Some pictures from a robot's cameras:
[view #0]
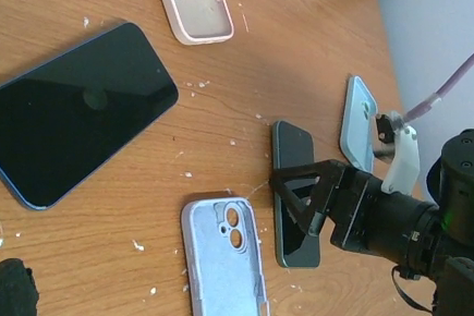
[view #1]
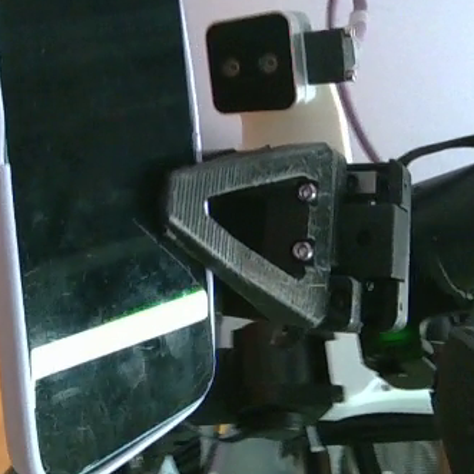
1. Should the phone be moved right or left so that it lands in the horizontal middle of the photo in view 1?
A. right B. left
A
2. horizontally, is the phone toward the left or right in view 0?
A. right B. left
B
